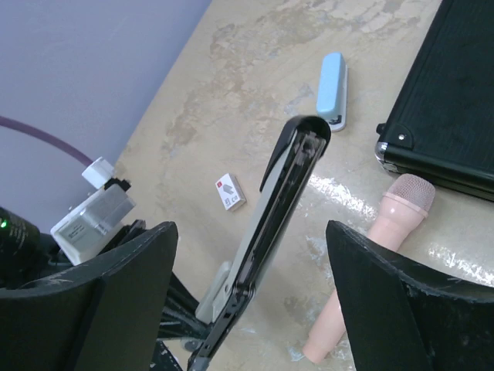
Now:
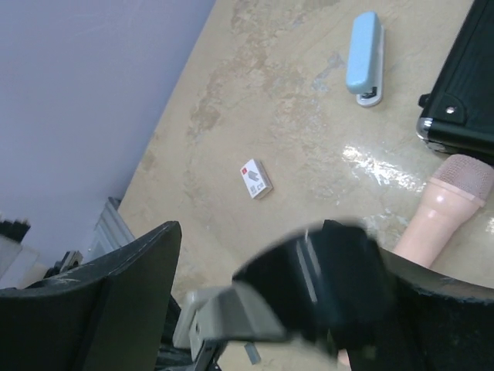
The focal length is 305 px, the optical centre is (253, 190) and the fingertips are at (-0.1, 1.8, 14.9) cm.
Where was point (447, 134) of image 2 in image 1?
[399, 156]
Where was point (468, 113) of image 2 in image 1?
[414, 140]
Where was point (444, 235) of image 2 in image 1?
[397, 241]
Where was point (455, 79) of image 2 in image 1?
[404, 112]
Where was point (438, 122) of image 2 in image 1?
[392, 146]
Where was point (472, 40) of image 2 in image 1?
[417, 83]
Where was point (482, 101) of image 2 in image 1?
[425, 131]
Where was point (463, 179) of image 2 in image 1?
[411, 194]
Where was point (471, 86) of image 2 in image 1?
[416, 119]
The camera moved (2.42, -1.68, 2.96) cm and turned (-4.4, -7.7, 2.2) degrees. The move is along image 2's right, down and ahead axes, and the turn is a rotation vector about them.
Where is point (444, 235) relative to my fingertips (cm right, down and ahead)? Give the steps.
Match in image 1: (397, 241)
Lens distortion: small
Without the rotation = (397, 241) rotated by (4.4, 7.7, -2.2) degrees = (451, 213)
Shift in y = 213 - 235 = -22 px
Pixels from centre = 213 - 190 = 23 px
Depth = (focal length × move down - pixels from centre × move ahead) / shift = (305 × (-1.68) - 23 × 2.96) / (-22) = (-512.4 - 68.08) / (-22) = -580.48 / (-22) = 26.4 cm
Right of the camera ≈ 16.8 cm
Down from the camera ≈ 4.0 cm
Offset = (right, down, depth) - fingertips = (16.8, 4.0, 26.4) - (-0.1, 1.8, 14.9) = (16.9, 2.2, 11.5) cm
Would the fingertips close on that exact spot? no
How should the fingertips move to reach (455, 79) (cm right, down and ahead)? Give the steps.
Match in image 1: (404, 112)
Lens distortion: small
Without the rotation = (404, 112) rotated by (4.4, 7.7, -2.2) degrees = (460, 72)
Shift in y = 72 - 79 = -7 px, too small to triangulate
Depth ≈ 25.9 cm
Right of the camera ≈ 17.4 cm
Down from the camera ≈ -9.6 cm
Offset = (right, down, depth) - fingertips = (17.4, -9.6, 25.9) - (-0.1, 1.8, 14.9) = (17.5, -11.4, 11.0) cm
Would the fingertips close on that exact spot? no
